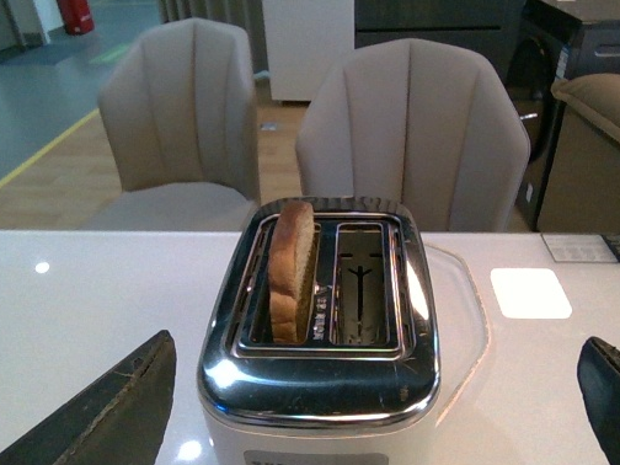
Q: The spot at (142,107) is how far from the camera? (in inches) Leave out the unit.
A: 56.7
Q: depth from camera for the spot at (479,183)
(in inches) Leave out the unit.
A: 42.6
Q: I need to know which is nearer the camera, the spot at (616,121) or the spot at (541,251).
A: spot at (541,251)
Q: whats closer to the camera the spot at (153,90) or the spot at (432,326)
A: spot at (432,326)
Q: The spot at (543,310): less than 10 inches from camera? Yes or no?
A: no
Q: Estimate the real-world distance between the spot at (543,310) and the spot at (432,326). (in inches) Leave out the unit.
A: 14.2
